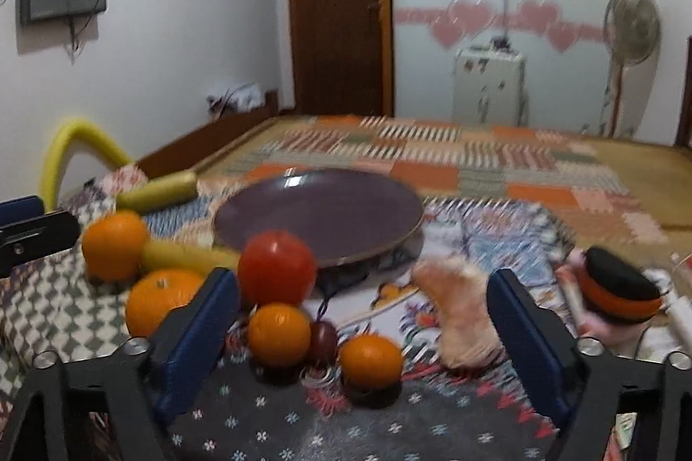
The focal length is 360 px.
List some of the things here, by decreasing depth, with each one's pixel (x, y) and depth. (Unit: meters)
1. yellow-green cucumber: [174, 188]; 0.389 m
2. black orange hat: [612, 286]; 0.348 m
3. purple plate: [344, 216]; 0.340 m
4. yellow-green cucumber: [157, 254]; 0.242 m
5. orange fruit: [112, 245]; 0.233 m
6. red tomato: [274, 266]; 0.193 m
7. raw chicken leg: [469, 339]; 0.186 m
8. orange fruit: [279, 335]; 0.172 m
9. orange fruit: [149, 301]; 0.167 m
10. orange fruit: [368, 361]; 0.165 m

